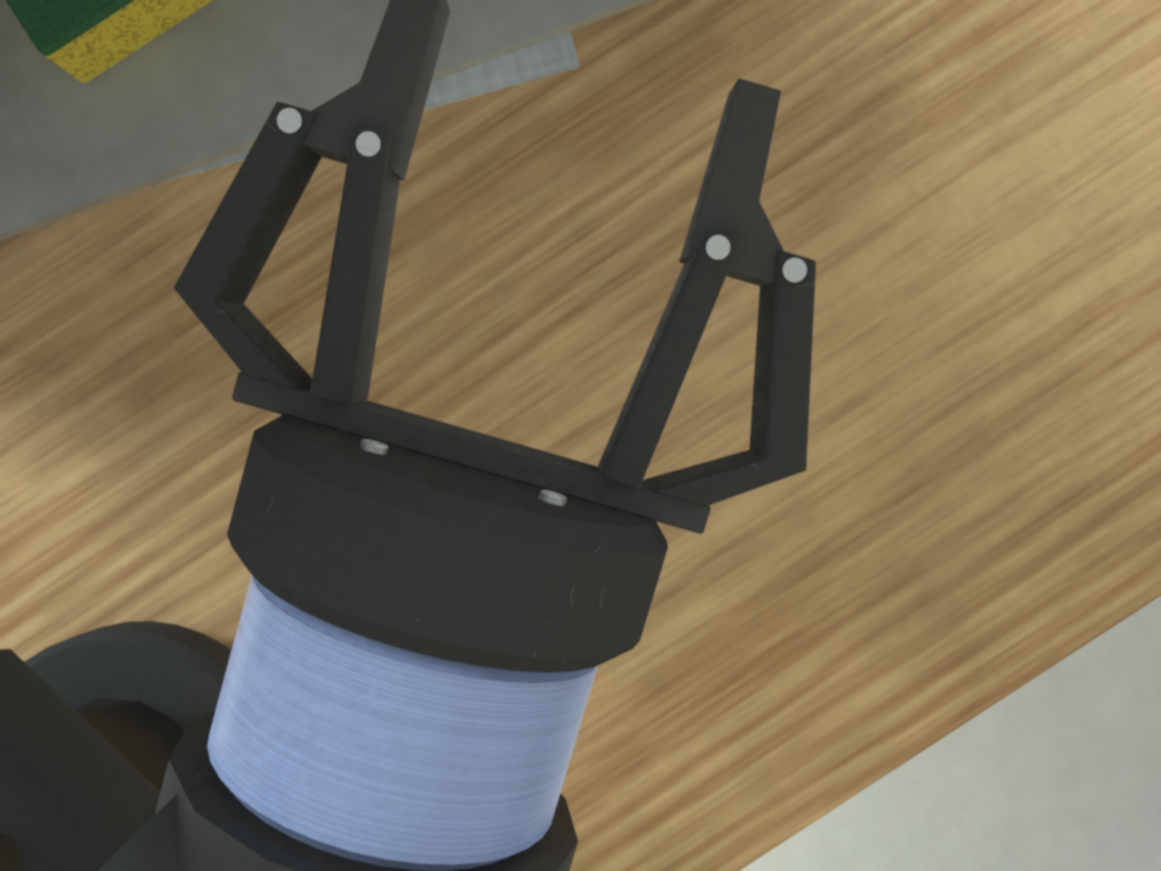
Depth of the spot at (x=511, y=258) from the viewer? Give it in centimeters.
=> 51 cm.
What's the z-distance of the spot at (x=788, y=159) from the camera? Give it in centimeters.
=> 51 cm.
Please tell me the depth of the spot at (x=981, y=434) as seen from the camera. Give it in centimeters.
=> 51 cm.
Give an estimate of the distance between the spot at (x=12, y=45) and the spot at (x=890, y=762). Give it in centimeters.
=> 54 cm.
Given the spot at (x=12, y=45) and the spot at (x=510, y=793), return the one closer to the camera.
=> The spot at (x=510, y=793).
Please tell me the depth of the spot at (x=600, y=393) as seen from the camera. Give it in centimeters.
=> 51 cm.
